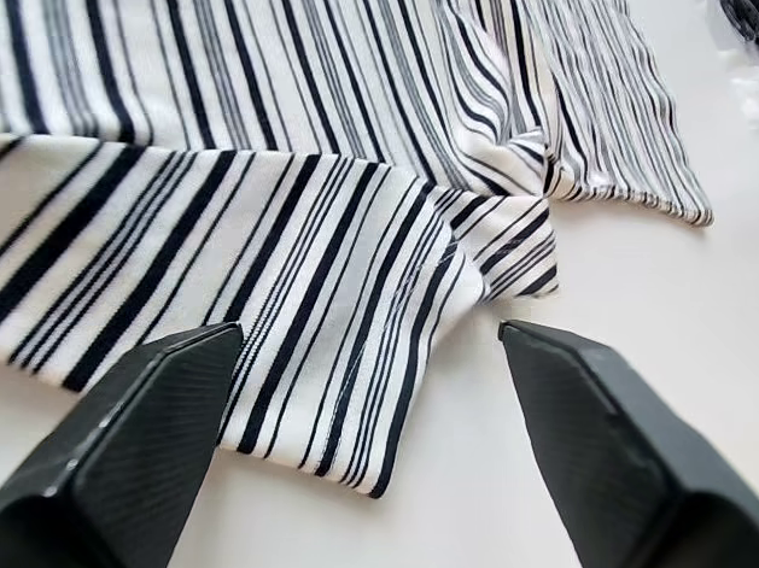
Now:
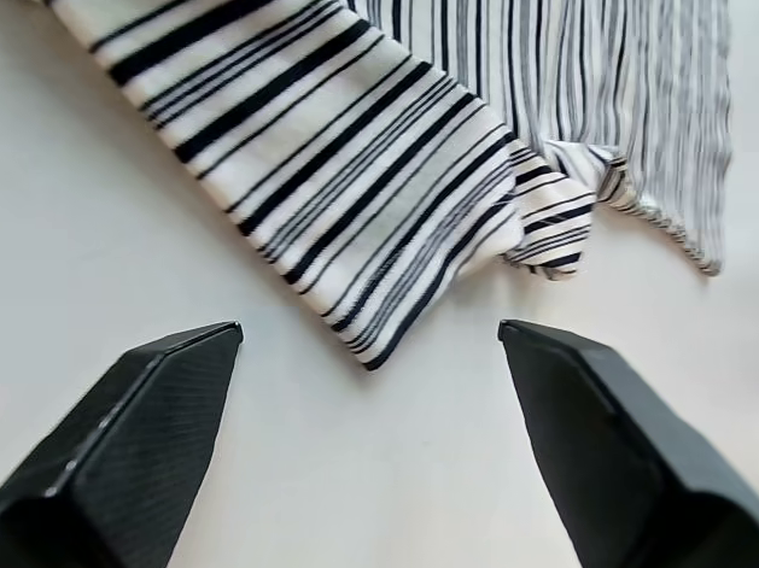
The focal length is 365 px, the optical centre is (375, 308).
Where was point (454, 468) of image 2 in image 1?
out of view
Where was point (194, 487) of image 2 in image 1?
on the gripper
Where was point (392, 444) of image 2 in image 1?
out of view
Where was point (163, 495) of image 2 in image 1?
on the gripper
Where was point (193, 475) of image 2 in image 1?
on the gripper
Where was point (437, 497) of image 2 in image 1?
out of view
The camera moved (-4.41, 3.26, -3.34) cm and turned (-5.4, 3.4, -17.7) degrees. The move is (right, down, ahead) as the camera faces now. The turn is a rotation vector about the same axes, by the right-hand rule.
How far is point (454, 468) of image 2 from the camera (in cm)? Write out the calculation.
Match in image 1: out of view, so can't triangulate
Depth by eye ≈ 15.1 cm
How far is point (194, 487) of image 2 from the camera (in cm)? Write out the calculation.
Match in image 1: it moves with the camera, so can't triangulate
Depth by eye ≈ 7.7 cm
